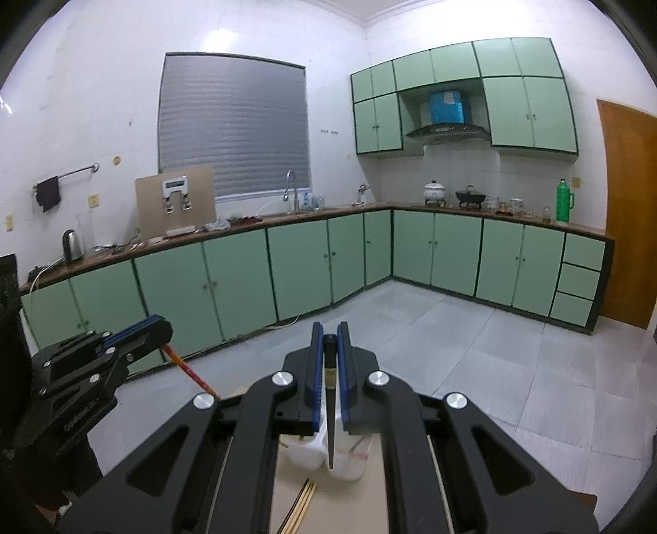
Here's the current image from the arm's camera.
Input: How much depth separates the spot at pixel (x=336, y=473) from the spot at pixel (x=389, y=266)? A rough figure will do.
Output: ~7 ft
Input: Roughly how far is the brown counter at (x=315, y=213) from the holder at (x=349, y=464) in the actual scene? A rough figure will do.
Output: ~6 ft
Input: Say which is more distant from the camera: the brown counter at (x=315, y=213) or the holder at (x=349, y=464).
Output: the brown counter
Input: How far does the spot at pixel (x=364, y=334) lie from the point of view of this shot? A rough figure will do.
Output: ~5 ft
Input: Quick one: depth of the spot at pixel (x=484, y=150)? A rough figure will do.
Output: ~6 ft
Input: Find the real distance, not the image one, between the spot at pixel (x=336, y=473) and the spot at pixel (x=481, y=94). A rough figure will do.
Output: ~9 ft
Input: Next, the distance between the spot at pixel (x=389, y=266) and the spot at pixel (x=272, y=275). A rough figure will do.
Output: ~4 ft
